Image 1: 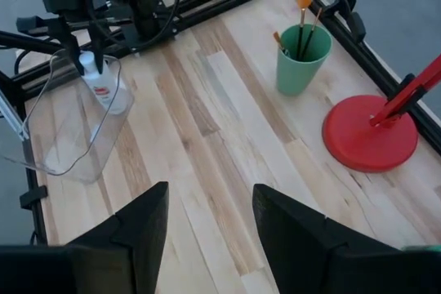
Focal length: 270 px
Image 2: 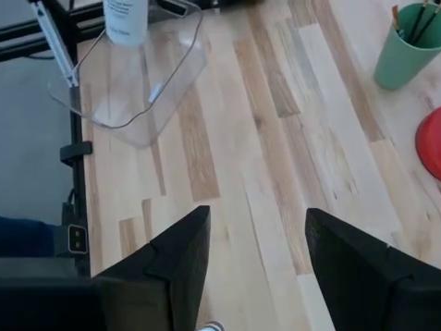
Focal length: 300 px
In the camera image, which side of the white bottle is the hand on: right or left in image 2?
right
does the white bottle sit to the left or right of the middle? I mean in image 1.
left
